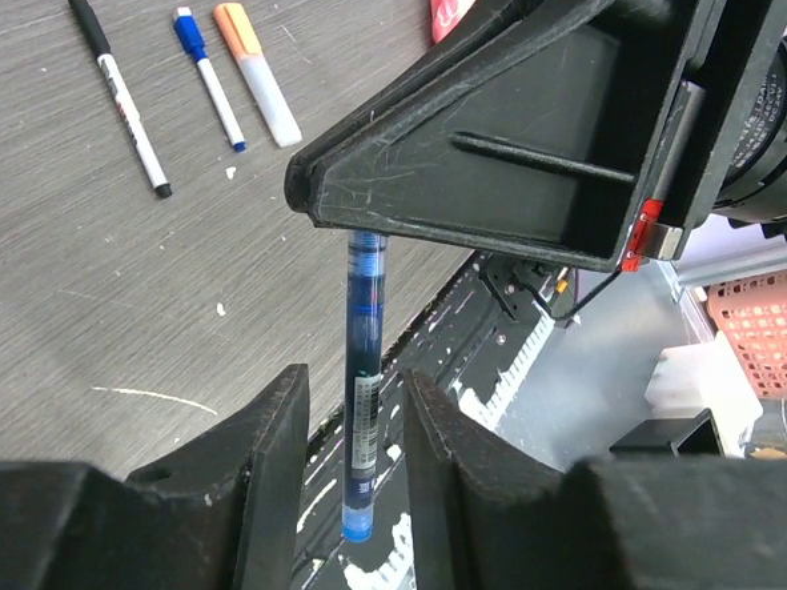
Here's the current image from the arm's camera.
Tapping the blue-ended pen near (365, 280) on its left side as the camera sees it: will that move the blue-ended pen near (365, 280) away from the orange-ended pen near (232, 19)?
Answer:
yes
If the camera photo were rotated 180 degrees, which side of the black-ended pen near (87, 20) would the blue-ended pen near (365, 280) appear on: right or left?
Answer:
left
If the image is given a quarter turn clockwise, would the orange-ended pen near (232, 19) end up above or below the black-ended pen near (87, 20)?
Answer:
below
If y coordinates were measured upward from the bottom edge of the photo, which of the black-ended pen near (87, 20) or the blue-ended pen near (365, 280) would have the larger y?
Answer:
the black-ended pen
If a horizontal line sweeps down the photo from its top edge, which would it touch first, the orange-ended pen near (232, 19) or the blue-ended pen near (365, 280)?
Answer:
the orange-ended pen
